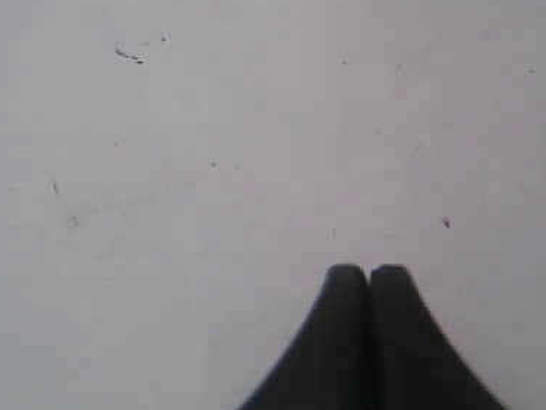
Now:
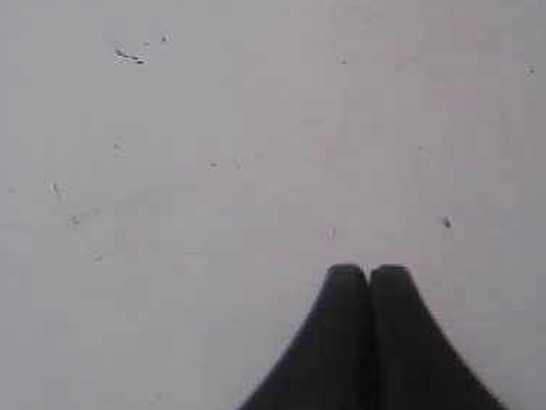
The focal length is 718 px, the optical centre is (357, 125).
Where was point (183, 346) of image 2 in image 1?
[182, 346]
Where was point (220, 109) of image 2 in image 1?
[219, 109]
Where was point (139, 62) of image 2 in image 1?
[139, 62]
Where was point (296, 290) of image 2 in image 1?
[295, 291]
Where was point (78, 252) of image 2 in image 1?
[77, 252]
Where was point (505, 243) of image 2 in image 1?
[505, 244]
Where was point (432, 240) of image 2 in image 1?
[431, 241]
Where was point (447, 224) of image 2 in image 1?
[446, 224]
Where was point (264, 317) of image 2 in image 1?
[262, 317]
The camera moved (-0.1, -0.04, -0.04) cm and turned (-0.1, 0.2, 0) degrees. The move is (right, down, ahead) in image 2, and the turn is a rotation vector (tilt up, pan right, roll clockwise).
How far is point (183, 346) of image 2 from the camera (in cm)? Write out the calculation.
Same point in image 1: (182, 346)
Lens distortion: small
With the camera's turn undone = (182, 346) rotated by (0.1, -0.2, 0) degrees = (179, 345)
Parallax in x = 179 - 183 = -4 px, too small to triangulate
Depth: about 19.7 cm
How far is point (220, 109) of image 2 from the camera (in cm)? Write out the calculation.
Same point in image 1: (219, 109)
Lens distortion: small
With the camera's turn undone = (219, 109) rotated by (0.1, -0.2, 0) degrees = (216, 108)
Parallax in x = 216 - 220 = -4 px, too small to triangulate
Depth: about 25.6 cm
